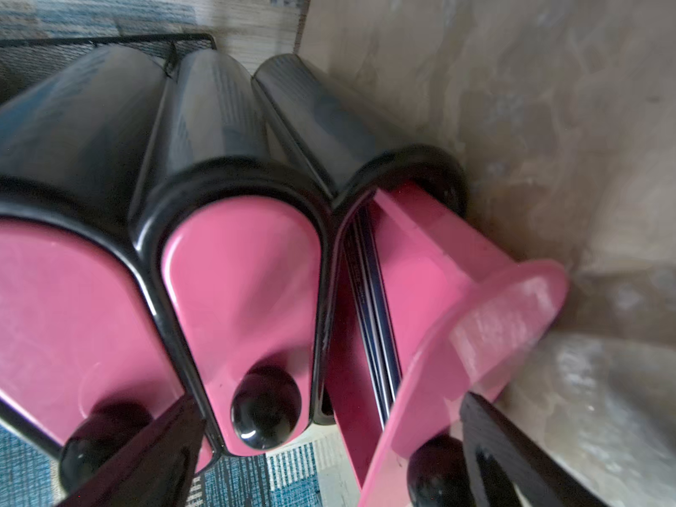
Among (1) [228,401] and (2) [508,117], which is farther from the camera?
(1) [228,401]

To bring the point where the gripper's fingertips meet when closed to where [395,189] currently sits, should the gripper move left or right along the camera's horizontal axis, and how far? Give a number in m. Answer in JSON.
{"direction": "right", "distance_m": 0.022}

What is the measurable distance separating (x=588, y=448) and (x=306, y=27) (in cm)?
34.9

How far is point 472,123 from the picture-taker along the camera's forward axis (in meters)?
0.116

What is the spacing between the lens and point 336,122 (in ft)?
0.383

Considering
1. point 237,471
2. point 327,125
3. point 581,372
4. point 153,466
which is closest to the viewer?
point 153,466

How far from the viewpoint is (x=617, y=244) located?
0.259 ft

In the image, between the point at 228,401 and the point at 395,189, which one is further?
the point at 228,401

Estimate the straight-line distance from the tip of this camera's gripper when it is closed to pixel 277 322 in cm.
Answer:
3.5

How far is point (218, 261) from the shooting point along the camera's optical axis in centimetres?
8.4

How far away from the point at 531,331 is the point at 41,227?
137 millimetres

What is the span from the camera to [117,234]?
7.5cm

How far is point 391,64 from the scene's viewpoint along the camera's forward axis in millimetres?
159

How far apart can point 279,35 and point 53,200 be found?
0.351 m

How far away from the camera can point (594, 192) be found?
8.2 cm

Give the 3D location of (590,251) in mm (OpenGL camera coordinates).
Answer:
(73, 1, -85)

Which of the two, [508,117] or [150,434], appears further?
[508,117]

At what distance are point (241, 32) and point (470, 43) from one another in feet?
1.023

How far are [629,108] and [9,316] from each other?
6.78 inches

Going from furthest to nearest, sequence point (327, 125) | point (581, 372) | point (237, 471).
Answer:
point (237, 471) > point (327, 125) > point (581, 372)

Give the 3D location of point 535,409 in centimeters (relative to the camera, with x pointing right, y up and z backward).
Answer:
(7.4, -5.4, -10.9)

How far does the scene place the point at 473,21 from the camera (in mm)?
109

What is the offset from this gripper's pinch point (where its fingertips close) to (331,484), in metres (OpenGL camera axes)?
(-0.010, -0.333, -0.412)

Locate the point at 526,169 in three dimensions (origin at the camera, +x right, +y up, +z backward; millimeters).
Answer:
(64, 27, -99)

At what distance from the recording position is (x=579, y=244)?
0.286 feet

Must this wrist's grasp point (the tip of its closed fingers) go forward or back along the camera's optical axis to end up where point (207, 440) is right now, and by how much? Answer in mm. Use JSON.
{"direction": "forward", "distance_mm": 50}
